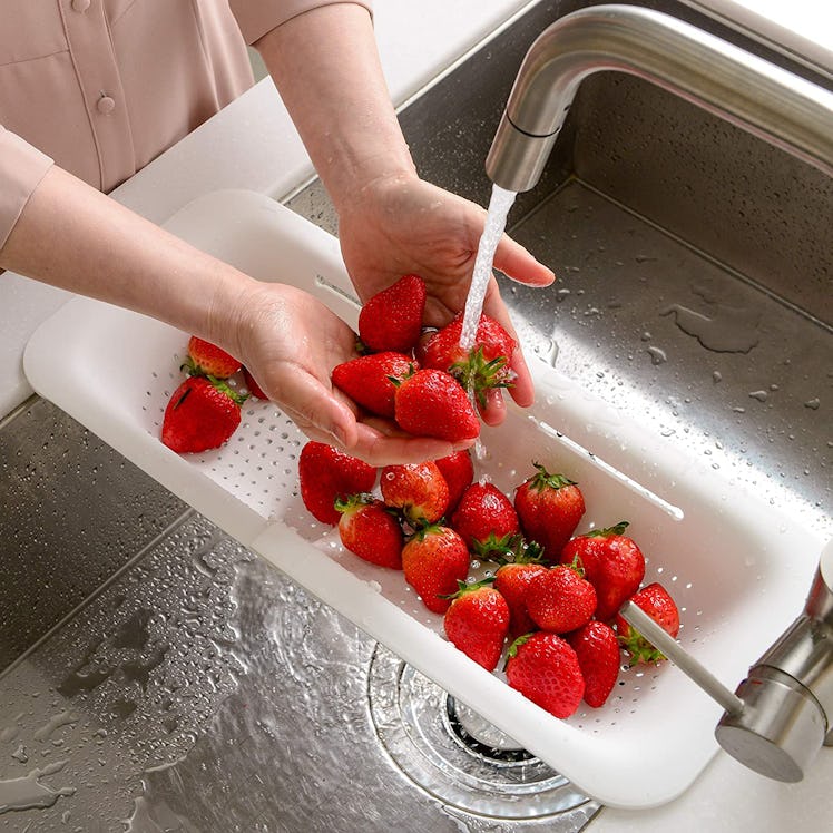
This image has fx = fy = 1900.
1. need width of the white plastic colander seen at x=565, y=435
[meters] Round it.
0.19 meters or so.
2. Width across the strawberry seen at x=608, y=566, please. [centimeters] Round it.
Best guess: 5 centimeters.
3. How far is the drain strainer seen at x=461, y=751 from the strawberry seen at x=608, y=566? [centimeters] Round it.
That's roughly 16 centimeters.
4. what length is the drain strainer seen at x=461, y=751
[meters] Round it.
Around 0.15 meters, longest side.
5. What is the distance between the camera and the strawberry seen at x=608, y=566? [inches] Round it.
Its depth is about 43 inches.
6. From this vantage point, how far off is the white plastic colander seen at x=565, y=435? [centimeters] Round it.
I'd say 115 centimeters.
